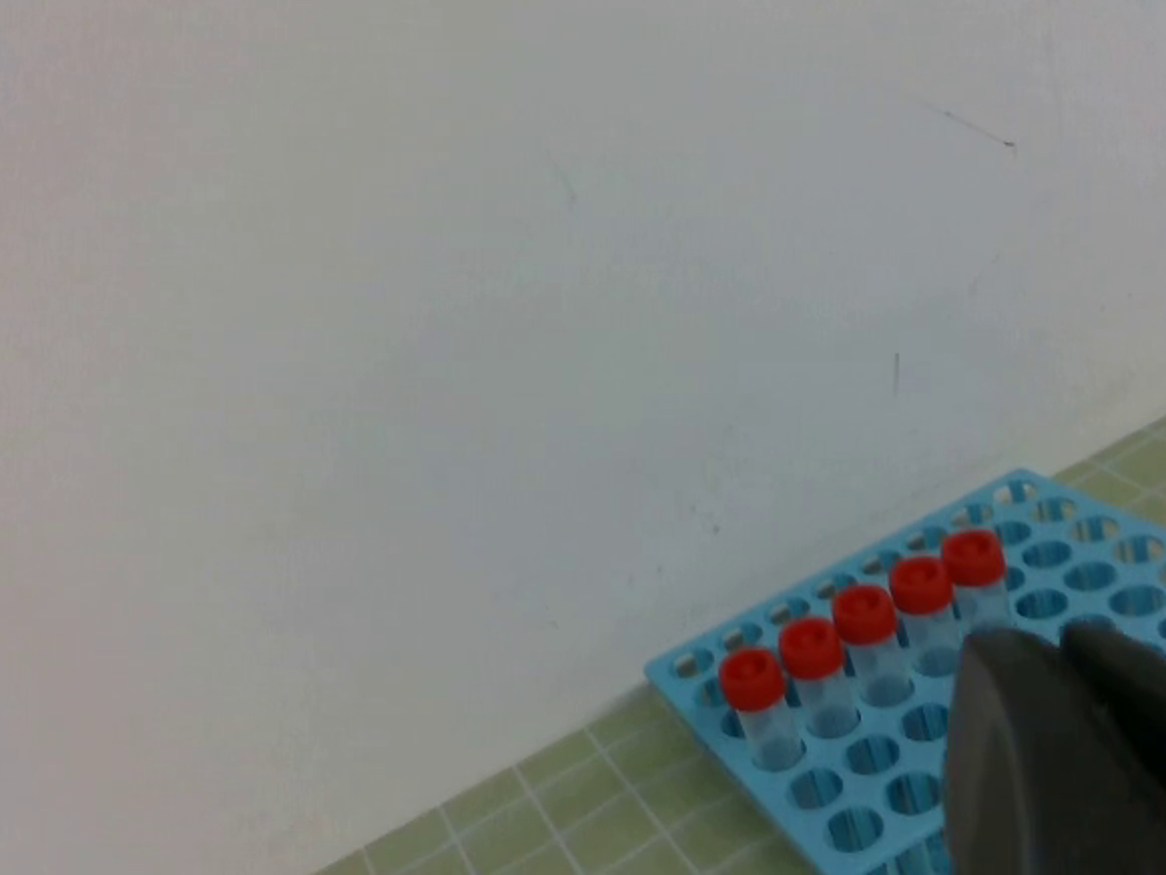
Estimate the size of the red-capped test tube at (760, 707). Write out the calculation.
True size ~ 6.4 cm
Edges: (742, 651), (781, 769)
Size in pixels = sqrt((781 - 742)**2 + (769 - 651)**2) = 124 px
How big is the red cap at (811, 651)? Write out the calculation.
True size ~ 2.8 cm
Edges: (801, 621), (820, 677)
Size in pixels = sqrt((820 - 801)**2 + (677 - 621)**2) = 59 px
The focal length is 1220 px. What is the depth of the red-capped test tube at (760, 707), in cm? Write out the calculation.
Distance = focal length * true size / size in pixels = 1220 * 6.4 / 124 = 63.0 cm
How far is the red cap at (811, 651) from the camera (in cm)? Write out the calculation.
Distance = focal length * true size / size in pixels = 1220 * 2.8 / 59 = 57.9 cm
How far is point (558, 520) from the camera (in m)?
0.720
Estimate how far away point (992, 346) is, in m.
0.777
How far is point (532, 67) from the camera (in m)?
0.633
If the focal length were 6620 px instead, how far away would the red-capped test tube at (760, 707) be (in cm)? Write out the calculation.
Distance = focal length * true size / size in pixels = 6620 * 6.4 / 124 = 341.7 cm
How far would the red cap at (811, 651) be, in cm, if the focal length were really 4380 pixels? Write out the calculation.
Distance = focal length * true size / size in pixels = 4380 * 2.8 / 59 = 207.9 cm
